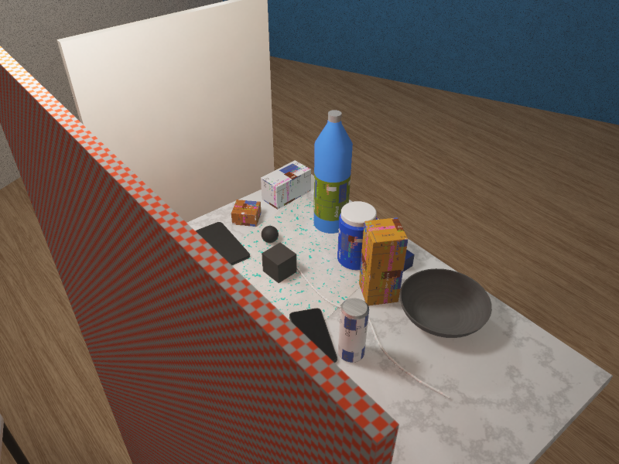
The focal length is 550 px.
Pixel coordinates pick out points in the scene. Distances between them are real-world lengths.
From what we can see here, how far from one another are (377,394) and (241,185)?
89.3 cm

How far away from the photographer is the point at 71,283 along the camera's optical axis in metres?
1.160

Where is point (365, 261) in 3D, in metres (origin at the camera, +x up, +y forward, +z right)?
(-0.063, 1.168, 0.118)

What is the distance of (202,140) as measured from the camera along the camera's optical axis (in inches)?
60.74

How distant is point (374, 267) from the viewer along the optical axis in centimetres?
113.0

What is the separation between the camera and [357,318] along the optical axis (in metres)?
1.003

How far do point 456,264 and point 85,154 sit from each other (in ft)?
7.591

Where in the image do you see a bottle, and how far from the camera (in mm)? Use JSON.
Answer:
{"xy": [331, 174], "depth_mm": 1281}

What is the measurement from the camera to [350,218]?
120.7 cm

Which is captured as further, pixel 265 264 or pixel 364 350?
pixel 265 264

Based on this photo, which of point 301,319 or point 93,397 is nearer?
point 301,319

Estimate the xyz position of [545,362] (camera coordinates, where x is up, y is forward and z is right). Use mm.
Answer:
(-257, 1091, 465)

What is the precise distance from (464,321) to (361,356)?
246mm

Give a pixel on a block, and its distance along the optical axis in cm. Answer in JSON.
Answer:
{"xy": [279, 262], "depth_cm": 122.6}

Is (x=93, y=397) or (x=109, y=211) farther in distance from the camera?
(x=93, y=397)

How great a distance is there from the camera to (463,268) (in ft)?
8.792

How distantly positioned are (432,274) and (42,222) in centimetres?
82.9

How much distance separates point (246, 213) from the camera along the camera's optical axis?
139.4 centimetres

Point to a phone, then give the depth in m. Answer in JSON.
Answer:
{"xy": [224, 243], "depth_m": 1.349}

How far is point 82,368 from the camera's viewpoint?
2.214 meters

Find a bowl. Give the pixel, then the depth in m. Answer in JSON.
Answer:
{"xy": [445, 302], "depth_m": 1.208}
